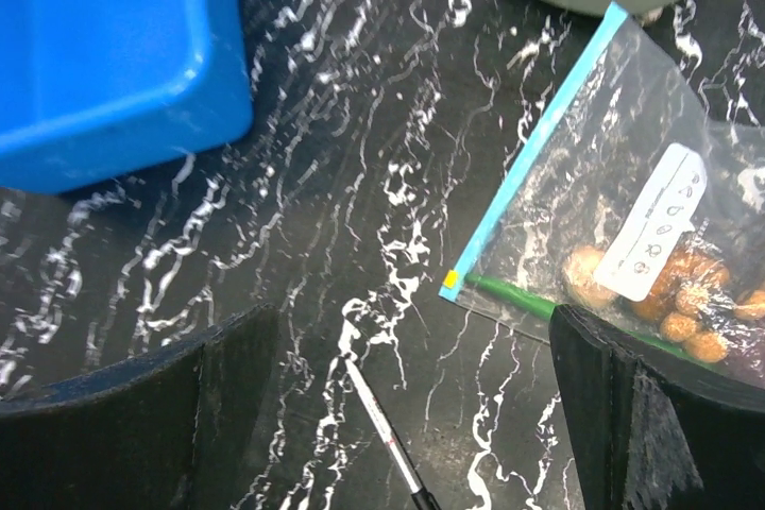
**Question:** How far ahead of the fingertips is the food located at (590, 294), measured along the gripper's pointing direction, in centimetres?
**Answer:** 11.6cm from the fingertips.

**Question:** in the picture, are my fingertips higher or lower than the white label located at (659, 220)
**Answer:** The fingertips are lower in the picture.

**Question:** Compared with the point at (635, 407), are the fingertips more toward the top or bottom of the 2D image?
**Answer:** The fingertips are closer to the top edge than the point at (635, 407).

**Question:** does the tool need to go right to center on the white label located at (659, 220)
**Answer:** yes

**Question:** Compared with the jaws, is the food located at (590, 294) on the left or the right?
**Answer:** Looks like right.

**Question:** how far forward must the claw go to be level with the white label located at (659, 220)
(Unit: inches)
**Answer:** 5.7in or so.

